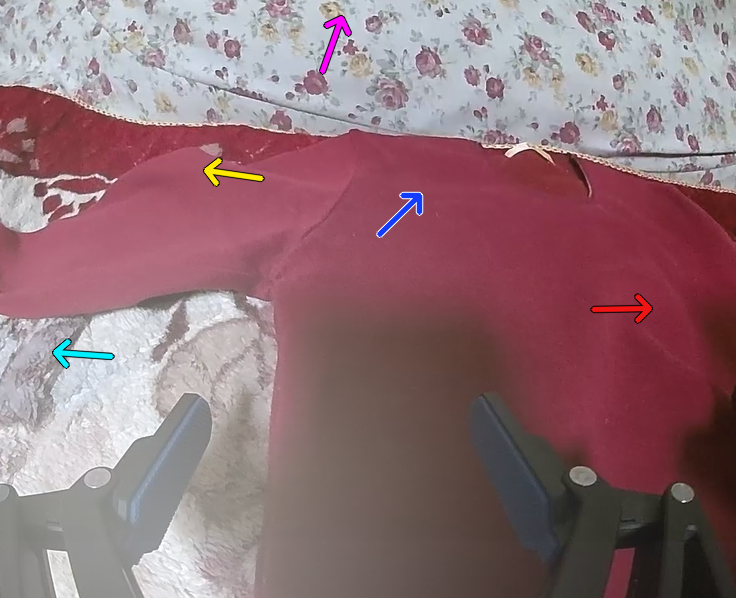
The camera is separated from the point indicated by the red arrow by 6.9 inches.
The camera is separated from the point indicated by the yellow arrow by 8.5 inches.
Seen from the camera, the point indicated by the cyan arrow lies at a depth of 5.8 inches.
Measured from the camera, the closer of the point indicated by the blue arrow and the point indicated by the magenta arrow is the point indicated by the blue arrow.
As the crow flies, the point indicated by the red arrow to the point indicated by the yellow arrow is 10.8 inches.
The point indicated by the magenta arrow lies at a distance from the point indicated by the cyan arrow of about 14.2 inches.
